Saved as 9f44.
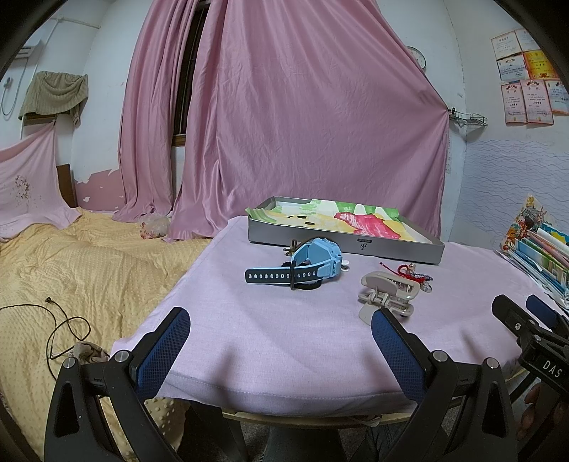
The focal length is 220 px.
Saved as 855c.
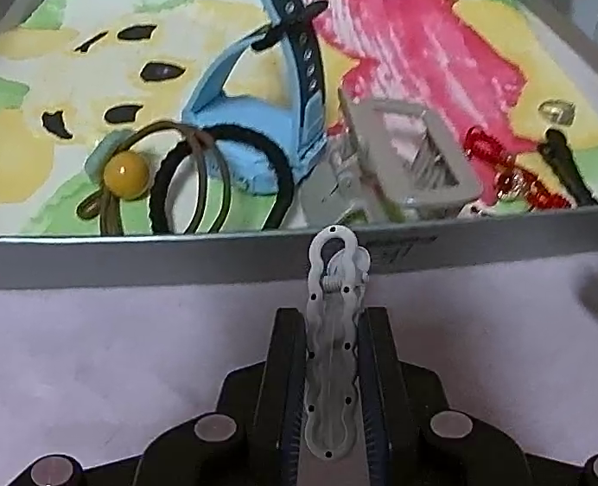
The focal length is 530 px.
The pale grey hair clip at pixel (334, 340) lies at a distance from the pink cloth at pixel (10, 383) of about 103 mm.
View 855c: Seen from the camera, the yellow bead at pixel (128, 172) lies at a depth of 187 mm.
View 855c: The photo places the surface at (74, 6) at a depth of 292 mm.
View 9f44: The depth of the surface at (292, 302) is 213 mm.
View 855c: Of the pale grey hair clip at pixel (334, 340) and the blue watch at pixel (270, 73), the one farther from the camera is the blue watch.
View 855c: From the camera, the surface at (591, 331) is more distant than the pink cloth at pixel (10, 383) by 32 mm.
